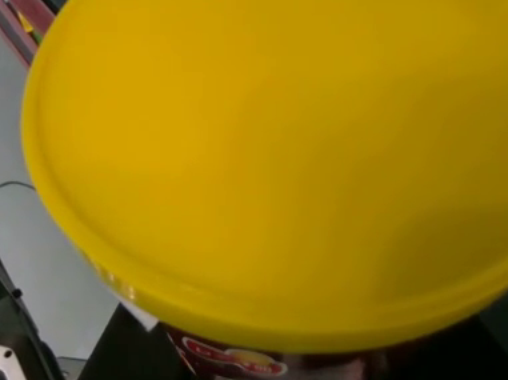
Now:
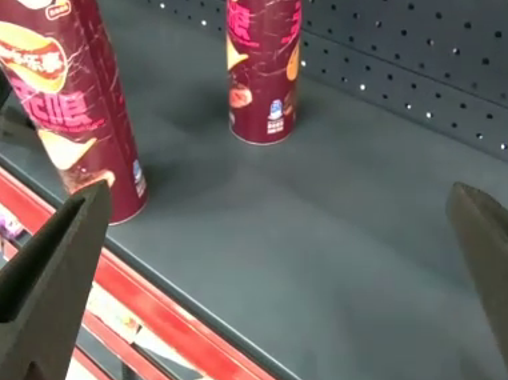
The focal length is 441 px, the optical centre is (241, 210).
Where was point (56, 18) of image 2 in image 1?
out of view
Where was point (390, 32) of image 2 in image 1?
out of view
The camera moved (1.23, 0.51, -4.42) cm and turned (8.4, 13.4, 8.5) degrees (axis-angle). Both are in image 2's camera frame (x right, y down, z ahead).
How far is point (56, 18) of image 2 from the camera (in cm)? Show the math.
In image 1: out of view, so can't triangulate
Estimated depth ≈ 22.4 cm
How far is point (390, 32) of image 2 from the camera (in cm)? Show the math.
In image 1: out of view, so can't triangulate
Estimated depth ≈ 39.8 cm
